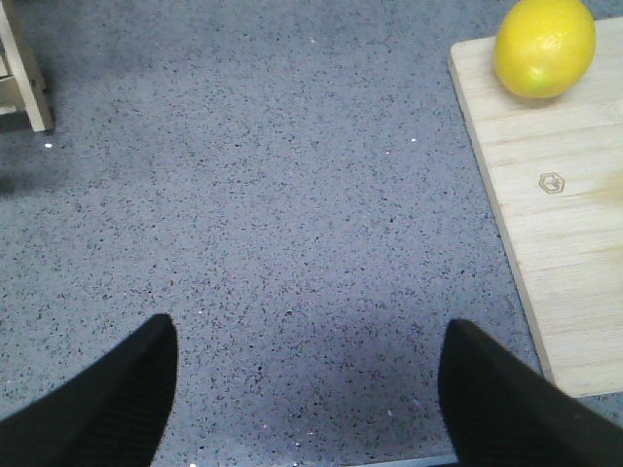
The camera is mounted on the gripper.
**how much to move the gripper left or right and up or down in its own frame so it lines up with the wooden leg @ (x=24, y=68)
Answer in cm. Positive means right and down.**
[-22.7, -4.5]

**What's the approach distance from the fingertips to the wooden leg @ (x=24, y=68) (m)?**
0.312

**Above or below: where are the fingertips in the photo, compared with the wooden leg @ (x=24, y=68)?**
below

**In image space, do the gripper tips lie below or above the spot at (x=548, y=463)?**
above

